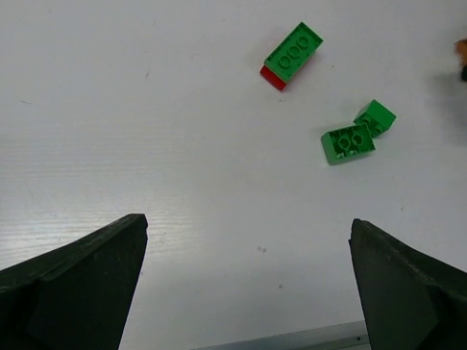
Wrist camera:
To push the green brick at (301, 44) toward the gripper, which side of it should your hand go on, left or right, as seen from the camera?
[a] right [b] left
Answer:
a
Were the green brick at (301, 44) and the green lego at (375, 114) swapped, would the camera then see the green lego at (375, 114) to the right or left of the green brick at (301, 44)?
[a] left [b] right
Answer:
a
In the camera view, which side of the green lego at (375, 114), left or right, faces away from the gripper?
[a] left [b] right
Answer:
b
